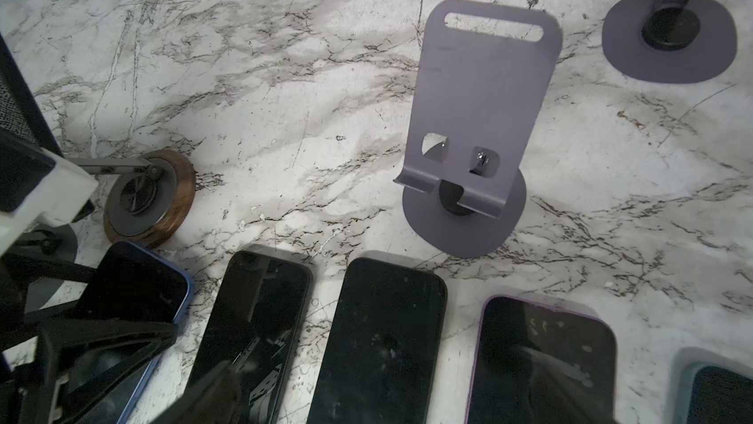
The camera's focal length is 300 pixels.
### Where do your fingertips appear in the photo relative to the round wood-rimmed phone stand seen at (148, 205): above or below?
below

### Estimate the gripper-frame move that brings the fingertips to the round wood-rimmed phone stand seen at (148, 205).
left 0.216m, down 0.026m and forward 0.178m

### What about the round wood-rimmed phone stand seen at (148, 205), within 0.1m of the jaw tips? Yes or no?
no

